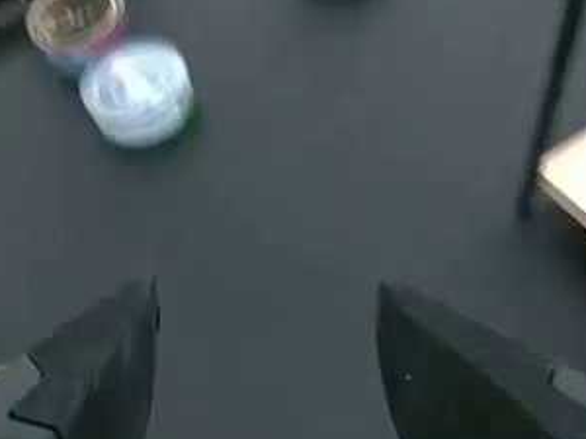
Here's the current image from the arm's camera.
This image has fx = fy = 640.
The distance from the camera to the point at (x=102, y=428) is 0.069 m.
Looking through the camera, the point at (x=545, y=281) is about 0.395 m away.
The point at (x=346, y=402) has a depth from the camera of 0.369 m.
